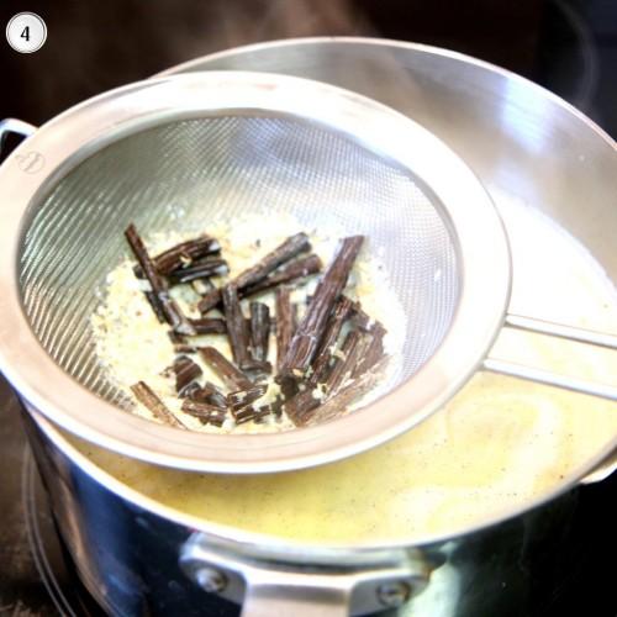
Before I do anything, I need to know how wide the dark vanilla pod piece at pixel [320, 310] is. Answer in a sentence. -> A grasp on the dark vanilla pod piece at pixel [320, 310] requires a jaw opening of about 0.7 cm.
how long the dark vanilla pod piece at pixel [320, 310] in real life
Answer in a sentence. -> End to end, the dark vanilla pod piece at pixel [320, 310] spans about 5.2 cm.
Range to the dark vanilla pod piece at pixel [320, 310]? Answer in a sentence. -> The estimated depth of the dark vanilla pod piece at pixel [320, 310] from the camera is 45.2 cm.
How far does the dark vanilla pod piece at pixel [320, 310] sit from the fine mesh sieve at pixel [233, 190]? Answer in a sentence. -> The distance of the fine mesh sieve at pixel [233, 190] from the dark vanilla pod piece at pixel [320, 310] is about 6.8 cm.
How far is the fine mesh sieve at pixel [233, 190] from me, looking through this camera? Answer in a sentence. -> The camera sees the fine mesh sieve at pixel [233, 190] at a depth of 49.4 cm.
